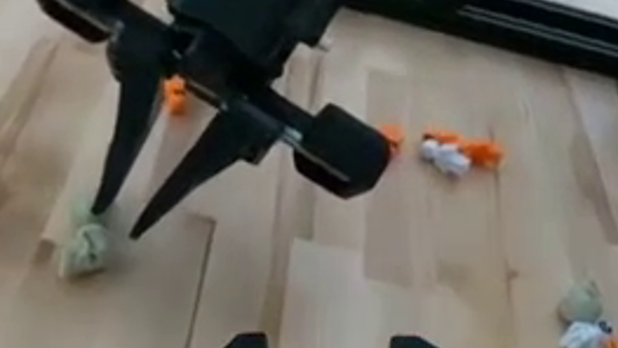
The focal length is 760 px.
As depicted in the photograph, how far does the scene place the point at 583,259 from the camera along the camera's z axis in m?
0.490

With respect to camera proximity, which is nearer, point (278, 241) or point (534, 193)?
point (278, 241)

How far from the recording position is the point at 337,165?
349 millimetres

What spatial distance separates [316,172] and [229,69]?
78mm

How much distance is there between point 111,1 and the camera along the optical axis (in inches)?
13.74

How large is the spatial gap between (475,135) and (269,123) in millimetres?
253

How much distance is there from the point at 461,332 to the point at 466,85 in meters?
0.251

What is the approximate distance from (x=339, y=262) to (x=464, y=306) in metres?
0.074

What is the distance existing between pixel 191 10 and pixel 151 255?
13.9cm

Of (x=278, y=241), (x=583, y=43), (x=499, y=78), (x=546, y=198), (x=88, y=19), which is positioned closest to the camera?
(x=88, y=19)

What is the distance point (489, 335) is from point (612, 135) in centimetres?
26.3

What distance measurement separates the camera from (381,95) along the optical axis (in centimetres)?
57.1

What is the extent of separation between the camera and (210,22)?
322 millimetres

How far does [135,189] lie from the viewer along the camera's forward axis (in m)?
0.431

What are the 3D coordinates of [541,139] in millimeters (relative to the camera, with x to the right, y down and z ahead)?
(172, -24, 579)

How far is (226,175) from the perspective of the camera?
45.9 centimetres

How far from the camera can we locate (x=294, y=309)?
397 millimetres

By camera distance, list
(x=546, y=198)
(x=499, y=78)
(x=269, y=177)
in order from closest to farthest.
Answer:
(x=269, y=177), (x=546, y=198), (x=499, y=78)

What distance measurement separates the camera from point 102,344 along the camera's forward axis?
350 mm

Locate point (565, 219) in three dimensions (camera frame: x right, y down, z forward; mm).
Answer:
(169, 31, 514)

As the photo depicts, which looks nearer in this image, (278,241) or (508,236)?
(278,241)

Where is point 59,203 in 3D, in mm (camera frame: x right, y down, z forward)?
(-136, 16, 408)

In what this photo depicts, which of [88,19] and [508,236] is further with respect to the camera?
[508,236]
